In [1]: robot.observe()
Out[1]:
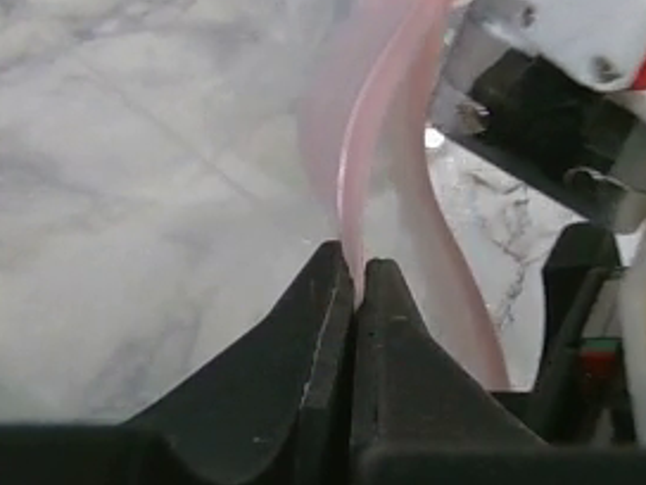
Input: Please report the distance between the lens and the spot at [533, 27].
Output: ~12.2 cm.
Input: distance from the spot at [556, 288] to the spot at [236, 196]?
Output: ~21.4 cm.
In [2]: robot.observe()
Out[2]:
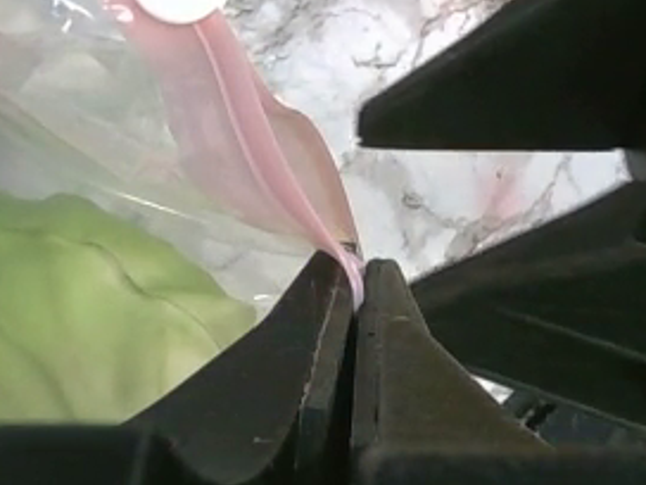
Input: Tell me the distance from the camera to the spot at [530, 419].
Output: ~50.8 cm.
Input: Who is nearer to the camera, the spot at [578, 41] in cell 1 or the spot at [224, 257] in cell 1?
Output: The spot at [578, 41] in cell 1.
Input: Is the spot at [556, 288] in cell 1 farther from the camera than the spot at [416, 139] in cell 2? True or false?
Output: False.
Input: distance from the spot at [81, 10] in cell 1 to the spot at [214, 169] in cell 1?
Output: ~8.5 cm.
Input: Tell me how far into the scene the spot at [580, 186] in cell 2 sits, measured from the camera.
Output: ~55.0 cm.
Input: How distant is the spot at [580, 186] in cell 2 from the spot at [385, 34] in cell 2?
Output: ~16.9 cm.
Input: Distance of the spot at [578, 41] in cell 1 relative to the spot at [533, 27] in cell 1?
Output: ~0.7 cm.
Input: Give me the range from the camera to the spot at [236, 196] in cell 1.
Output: ~38.4 cm.
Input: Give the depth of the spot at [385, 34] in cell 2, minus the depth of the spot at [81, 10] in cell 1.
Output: 7.8 cm.
